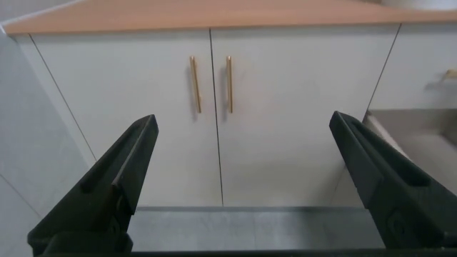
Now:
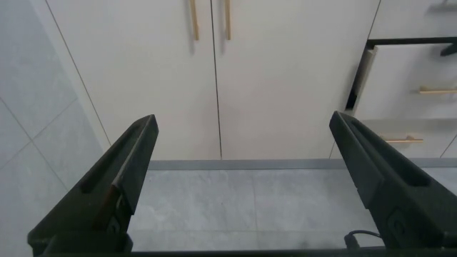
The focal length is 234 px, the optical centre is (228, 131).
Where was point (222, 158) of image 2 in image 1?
[223, 204]
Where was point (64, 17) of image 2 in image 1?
[68, 91]
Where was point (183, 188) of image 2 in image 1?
[184, 233]
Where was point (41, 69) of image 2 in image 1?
[45, 142]
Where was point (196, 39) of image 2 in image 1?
[198, 110]
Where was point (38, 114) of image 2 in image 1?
[43, 187]
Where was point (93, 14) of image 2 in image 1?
[97, 88]
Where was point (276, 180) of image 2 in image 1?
[276, 224]
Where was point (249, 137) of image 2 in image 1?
[250, 188]
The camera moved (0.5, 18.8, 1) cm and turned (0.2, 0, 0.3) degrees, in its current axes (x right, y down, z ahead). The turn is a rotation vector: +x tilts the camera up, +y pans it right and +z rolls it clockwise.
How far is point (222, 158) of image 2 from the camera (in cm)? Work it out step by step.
Match in image 1: (223, 204)
Lens distortion: small
Without the rotation = (223, 204) rotated by (-0.2, 0, -0.3) degrees = (223, 205)
Shift in y = 205 − 158 = 47 px
Pixels from centre = 205 − 131 = 74 px
Depth = (focal length × move down − pixels from centre × move ahead) ÷ shift = (234 × 18.8 − 74 × 1) ÷ 47 = (4399.2 − 74) ÷ 47 = 4325.2 ÷ 47 = 92.0 cm
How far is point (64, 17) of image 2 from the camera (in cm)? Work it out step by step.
Match in image 1: (68, 91)
Lens distortion: small
Without the rotation = (68, 91) rotated by (-0.2, 0, -0.3) degrees = (68, 93)
Shift in y = 93 − 17 = 76 px
Pixels from centre = 93 − 131 = -38 px
Depth = (focal length × move down − pixels from centre × move ahead) ÷ shift = (234 × 18.8 − (-38) × 1) ÷ 76 = (4399.2 − (-38)) ÷ 76 = 4437.2 ÷ 76 = 58.4 cm
